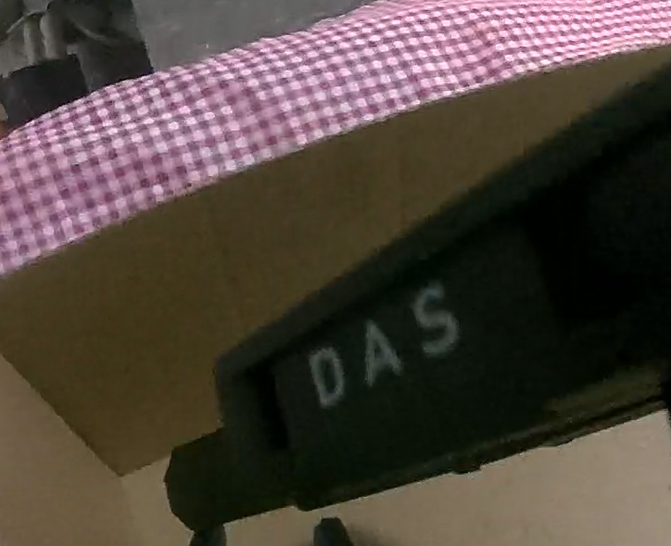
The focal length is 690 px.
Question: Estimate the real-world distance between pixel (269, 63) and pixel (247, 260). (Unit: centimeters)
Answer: roughly 19.3 cm

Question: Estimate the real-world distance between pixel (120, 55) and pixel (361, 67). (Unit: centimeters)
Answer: roughly 78.9 cm

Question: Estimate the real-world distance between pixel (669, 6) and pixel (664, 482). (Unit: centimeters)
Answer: roughly 35.8 cm

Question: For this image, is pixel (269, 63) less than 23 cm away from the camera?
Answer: no

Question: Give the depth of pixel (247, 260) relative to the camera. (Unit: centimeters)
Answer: I'd say 19.9 cm.

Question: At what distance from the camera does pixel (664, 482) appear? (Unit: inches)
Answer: Around 8.9 in.

